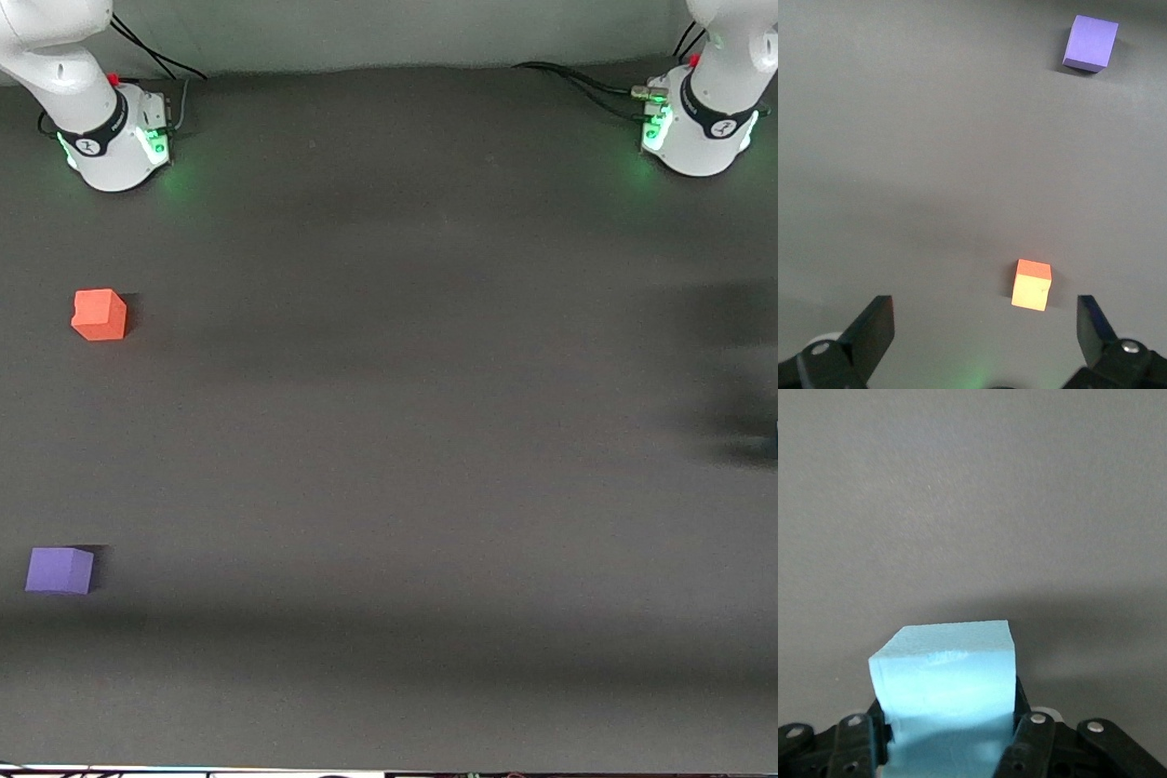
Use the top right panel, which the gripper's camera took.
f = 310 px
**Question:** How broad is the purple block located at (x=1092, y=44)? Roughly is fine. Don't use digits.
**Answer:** seven centimetres

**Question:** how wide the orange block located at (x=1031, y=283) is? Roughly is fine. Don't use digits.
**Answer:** six centimetres

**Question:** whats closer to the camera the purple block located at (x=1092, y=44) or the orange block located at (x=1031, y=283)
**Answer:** the purple block

